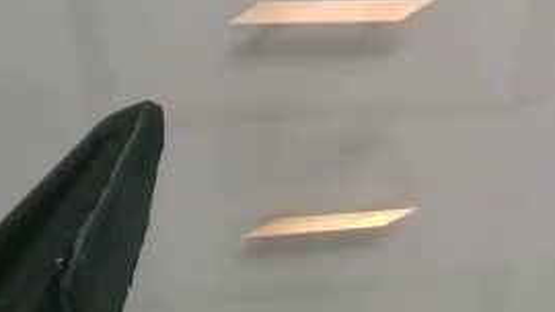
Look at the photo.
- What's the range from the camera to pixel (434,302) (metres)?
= 0.763
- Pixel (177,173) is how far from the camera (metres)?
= 0.647
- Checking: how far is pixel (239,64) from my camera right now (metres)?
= 0.587
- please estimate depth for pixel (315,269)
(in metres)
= 0.721
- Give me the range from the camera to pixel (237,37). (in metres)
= 0.574
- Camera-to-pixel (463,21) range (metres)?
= 0.571
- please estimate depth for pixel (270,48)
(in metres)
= 0.579
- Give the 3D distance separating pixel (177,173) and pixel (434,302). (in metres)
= 0.334
